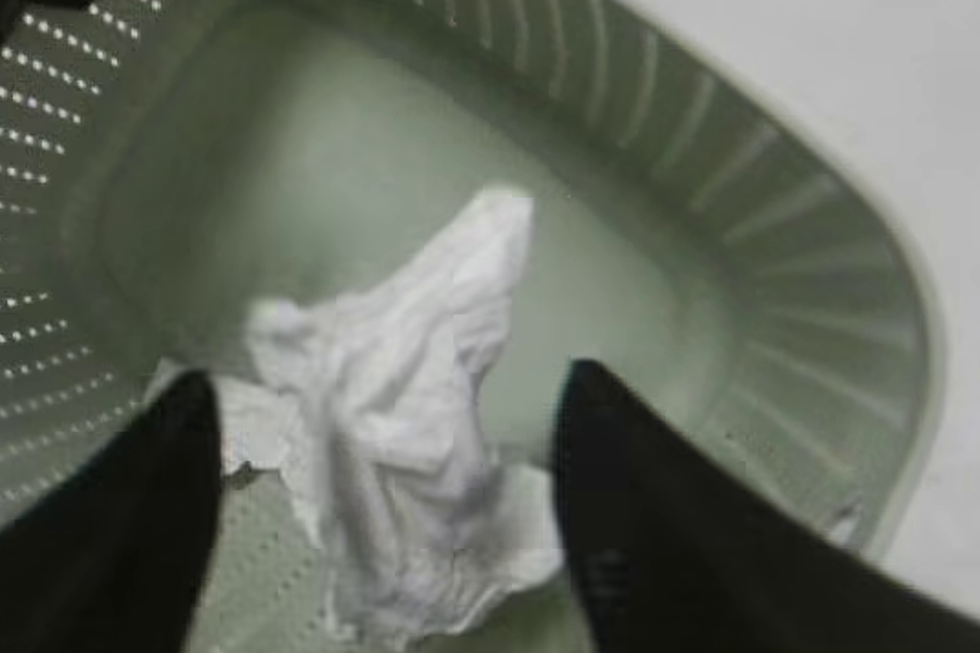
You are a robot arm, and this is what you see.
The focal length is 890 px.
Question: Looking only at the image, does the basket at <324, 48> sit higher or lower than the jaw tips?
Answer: Higher

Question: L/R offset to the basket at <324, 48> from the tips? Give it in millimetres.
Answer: Left: 19 mm

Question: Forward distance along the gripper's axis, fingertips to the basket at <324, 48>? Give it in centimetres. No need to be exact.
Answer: 23 cm

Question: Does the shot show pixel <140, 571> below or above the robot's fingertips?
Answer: Below

